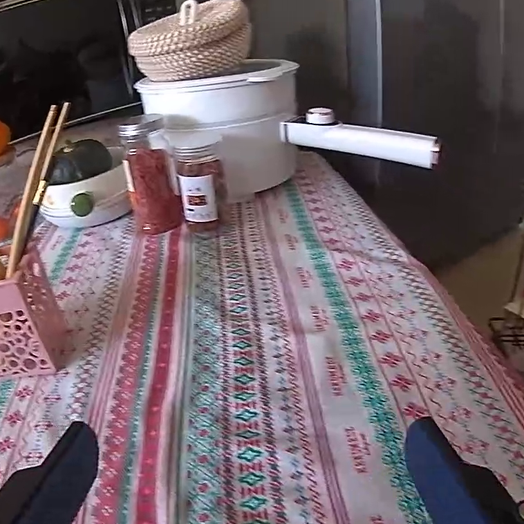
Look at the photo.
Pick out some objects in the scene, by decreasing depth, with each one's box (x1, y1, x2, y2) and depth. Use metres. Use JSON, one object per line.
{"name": "white bowl", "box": [40, 147, 131, 228], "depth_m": 0.547}
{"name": "glass spice jar", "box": [118, 115, 183, 234], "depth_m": 0.531}
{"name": "white electric pot", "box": [135, 59, 440, 198], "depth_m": 0.518}
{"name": "glass spice jar", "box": [170, 131, 226, 230], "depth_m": 0.479}
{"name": "wooden chopstick", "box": [6, 104, 57, 279], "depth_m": 0.316}

